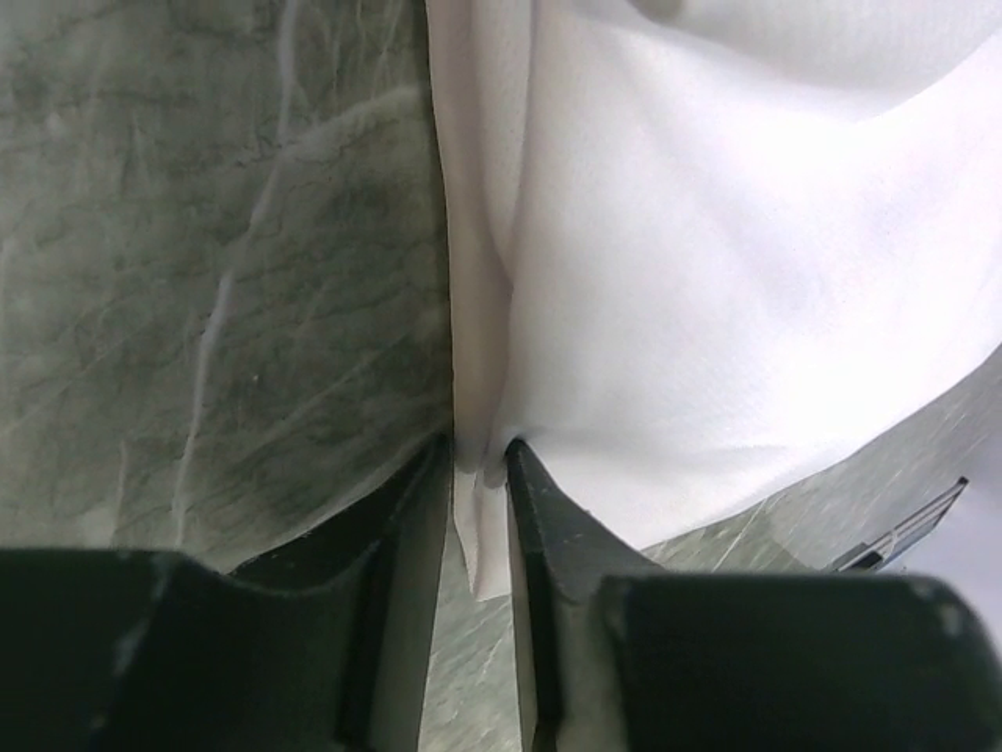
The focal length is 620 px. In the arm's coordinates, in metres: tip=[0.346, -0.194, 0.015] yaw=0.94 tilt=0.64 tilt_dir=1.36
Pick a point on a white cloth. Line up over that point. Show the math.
White cloth: at (725, 218)
Spot straight below the gripper: (464, 441)
Gap right in the picture ≈ 0.061 m
Gap up in the picture ≈ 0.050 m
Picture right, in the arm's axes = (cos(yaw), sin(yaw)) = (cos(0.94), sin(0.94)) = (0.590, 0.808)
Picture up, in the arm's axes = (-sin(yaw), cos(yaw)) = (-0.808, 0.590)
Move = gap right × picture right + gap up × picture up = 0.061 × (0.590, 0.808) + 0.050 × (-0.808, 0.590) = (-0.004, 0.079) m
Goal = tip + move = (0.346, -0.194) + (-0.004, 0.079) = (0.342, -0.115) m
Distance to move = √((-0.004)² + 0.079²) = 0.079 m
Lined up to begin with (within 0.02 m)? 0.079 ≥ 0.02, so no
